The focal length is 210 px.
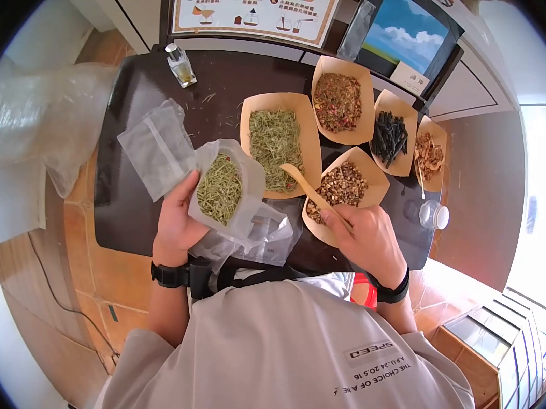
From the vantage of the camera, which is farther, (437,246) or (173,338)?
(437,246)

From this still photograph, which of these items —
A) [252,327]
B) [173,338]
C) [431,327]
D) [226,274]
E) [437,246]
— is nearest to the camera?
[252,327]

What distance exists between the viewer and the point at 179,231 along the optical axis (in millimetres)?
274

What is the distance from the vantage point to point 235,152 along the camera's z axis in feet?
0.855

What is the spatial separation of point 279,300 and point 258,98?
11.98 inches

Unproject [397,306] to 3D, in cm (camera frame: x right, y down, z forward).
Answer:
(18.3, 14.6, 23.9)

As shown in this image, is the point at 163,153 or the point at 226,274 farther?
the point at 226,274

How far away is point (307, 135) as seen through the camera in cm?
33.5

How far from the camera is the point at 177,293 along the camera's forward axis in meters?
0.302

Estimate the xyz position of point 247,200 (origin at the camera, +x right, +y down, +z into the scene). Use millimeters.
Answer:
(-32, -5, 261)

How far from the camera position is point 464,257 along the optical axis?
106.7cm

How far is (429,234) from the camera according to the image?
0.431m

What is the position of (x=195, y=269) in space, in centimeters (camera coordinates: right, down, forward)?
(-12.2, 9.9, 30.1)

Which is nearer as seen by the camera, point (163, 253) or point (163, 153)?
point (163, 253)

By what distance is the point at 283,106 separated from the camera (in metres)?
0.328

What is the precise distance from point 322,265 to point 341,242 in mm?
157

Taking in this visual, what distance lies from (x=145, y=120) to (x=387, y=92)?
46.4cm

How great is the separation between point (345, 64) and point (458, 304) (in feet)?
9.101

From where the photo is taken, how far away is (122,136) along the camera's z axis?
0.286m

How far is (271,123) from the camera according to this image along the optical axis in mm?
330

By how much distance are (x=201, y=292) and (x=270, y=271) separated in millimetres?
126

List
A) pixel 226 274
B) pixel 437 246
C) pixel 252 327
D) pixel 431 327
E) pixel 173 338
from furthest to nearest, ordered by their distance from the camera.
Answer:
pixel 431 327 → pixel 437 246 → pixel 226 274 → pixel 173 338 → pixel 252 327

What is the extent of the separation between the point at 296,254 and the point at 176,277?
0.710ft
